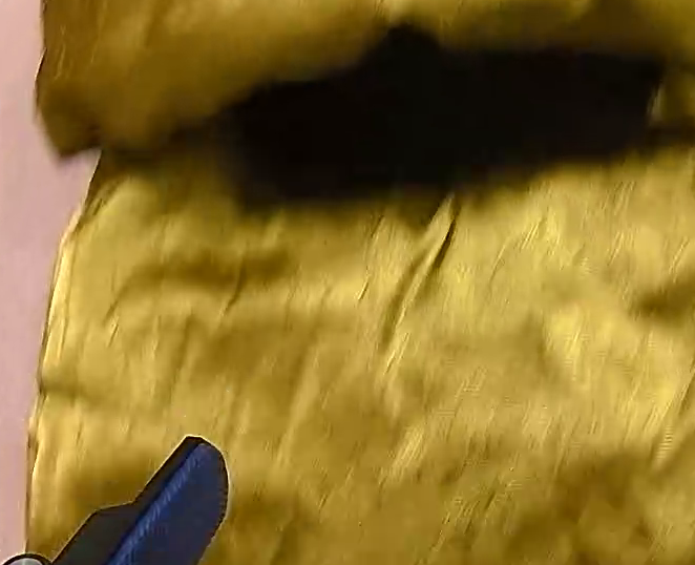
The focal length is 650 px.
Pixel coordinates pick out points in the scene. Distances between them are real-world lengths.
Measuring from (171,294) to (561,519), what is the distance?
0.124 m

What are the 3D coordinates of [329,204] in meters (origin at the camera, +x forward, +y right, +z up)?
(0.181, -0.005, 0.022)

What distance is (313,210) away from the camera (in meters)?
0.182

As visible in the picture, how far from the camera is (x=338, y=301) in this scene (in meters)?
0.174

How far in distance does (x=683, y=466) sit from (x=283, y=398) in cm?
10.6

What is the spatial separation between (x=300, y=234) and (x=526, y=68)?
7.7cm

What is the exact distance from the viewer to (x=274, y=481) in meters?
0.165

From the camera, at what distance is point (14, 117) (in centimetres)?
24.8

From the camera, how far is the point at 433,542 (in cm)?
15.3

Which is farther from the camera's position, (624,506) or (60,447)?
(60,447)

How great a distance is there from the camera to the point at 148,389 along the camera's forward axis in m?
0.179

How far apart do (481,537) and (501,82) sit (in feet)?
0.390

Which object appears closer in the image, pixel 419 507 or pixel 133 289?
pixel 419 507

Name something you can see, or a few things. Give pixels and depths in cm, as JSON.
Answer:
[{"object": "large shiny mustard-gold coat", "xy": [489, 226], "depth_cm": 16.9}]

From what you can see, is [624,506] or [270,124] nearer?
[624,506]

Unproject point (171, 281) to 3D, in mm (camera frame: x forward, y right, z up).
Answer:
(187, -53, 0)

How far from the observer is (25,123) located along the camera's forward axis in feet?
0.804

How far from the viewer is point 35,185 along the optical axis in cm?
23.5
